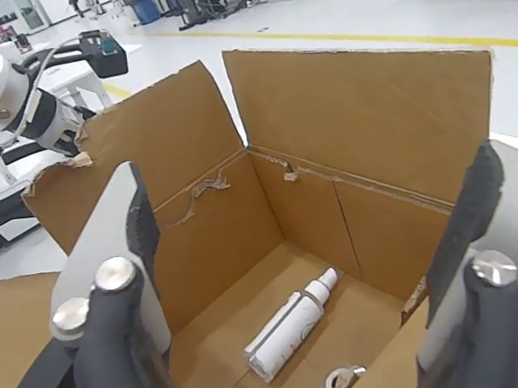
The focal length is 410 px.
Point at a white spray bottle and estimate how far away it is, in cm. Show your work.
Location: (290, 325)
Opposite edges: (254, 370), (334, 270)
Size in the image = √((334 − 254)² + (370 − 270)²) = 128 px
Physical size ≈ 13.8 cm
Depth = focal length × physical size ÷ size in the image = 410 × 13.8 ÷ 128 = 44.2 cm
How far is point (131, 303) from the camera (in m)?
0.08
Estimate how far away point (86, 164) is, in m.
0.41
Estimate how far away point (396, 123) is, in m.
0.33
